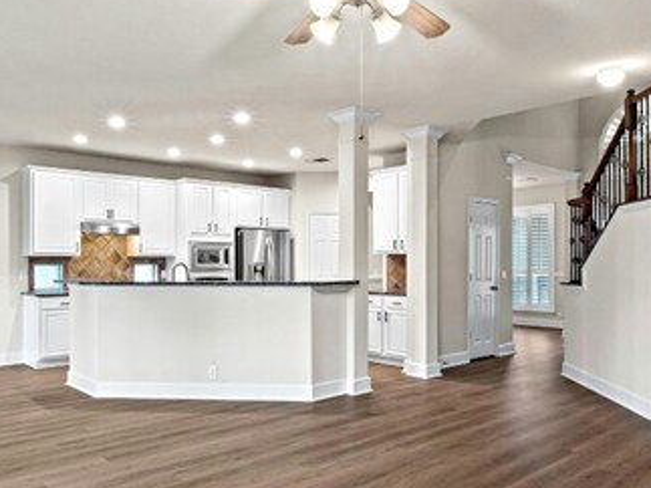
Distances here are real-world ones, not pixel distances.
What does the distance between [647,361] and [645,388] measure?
0.21 m

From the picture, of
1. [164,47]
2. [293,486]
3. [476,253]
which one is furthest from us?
[476,253]

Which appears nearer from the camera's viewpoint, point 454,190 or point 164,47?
point 164,47

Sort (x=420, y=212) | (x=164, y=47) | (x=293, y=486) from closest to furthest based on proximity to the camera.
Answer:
1. (x=293, y=486)
2. (x=164, y=47)
3. (x=420, y=212)

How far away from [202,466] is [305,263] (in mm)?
5922

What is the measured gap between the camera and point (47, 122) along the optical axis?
19.2 ft

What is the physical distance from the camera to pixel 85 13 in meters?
3.38

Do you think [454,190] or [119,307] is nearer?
[119,307]

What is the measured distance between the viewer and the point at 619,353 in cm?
507

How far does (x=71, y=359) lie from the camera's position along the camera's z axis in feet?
18.9

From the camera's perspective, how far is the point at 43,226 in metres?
6.83

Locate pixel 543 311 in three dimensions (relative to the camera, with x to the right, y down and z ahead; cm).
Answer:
(411, 130, 1092)

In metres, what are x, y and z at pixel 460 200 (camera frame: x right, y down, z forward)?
(1.64, -0.51, 7.07)

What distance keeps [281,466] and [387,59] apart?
9.53 ft

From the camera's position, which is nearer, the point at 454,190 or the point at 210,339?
the point at 210,339

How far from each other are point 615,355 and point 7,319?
678 cm

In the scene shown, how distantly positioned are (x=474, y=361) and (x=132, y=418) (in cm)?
443

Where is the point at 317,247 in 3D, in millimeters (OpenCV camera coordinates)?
(-144, 66, 9160)

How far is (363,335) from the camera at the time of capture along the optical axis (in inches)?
216

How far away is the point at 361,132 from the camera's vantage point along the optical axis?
5659 millimetres

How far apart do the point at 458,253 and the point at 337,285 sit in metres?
2.28

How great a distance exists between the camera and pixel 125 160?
7895 millimetres

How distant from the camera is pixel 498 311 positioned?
7904 mm
